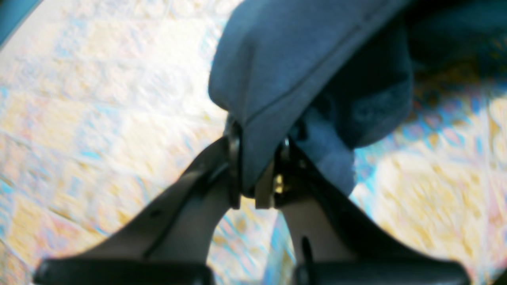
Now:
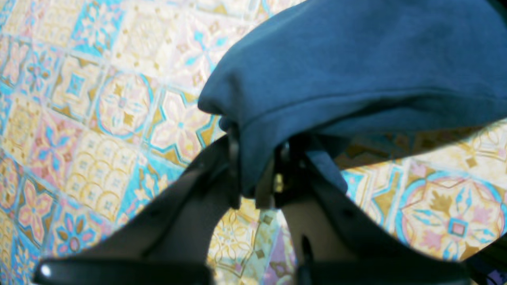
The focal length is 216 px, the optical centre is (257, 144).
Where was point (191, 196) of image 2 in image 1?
on the gripper
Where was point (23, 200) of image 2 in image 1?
out of view
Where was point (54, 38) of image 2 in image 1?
[60, 142]
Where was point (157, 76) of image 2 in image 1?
[153, 177]
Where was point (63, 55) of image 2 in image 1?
[68, 157]
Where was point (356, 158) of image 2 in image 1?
hidden
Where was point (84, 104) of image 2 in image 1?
[86, 204]
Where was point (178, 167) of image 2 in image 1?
hidden
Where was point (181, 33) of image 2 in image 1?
[173, 137]
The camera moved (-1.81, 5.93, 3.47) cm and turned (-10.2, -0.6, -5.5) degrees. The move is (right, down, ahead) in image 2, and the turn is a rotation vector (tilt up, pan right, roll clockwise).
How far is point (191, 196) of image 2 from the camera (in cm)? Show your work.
In image 1: it moves with the camera, so can't triangulate
Depth by eye ≈ 7.0 cm
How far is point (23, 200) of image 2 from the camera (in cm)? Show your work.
In image 1: out of view, so can't triangulate
Depth by eye ≈ 29.4 cm
